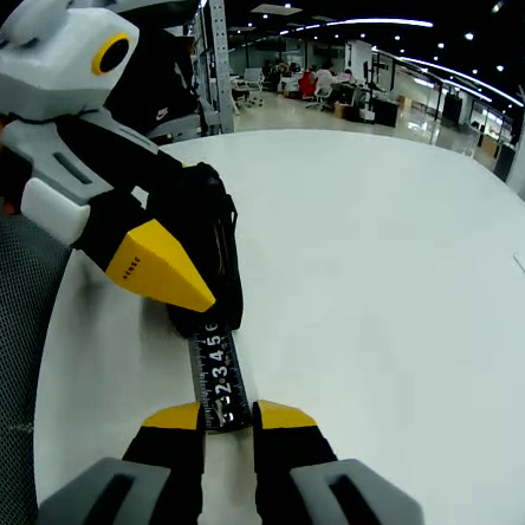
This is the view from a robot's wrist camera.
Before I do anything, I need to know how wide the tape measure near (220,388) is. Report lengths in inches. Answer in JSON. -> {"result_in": 1.0}
